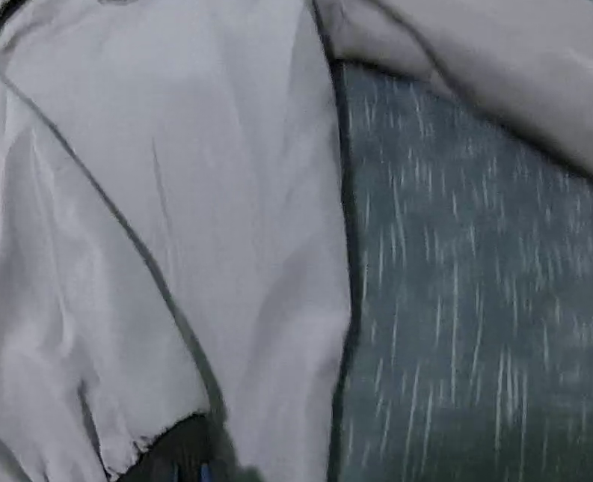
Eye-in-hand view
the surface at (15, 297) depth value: 14.7 cm
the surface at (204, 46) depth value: 19.5 cm
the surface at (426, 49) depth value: 18.3 cm
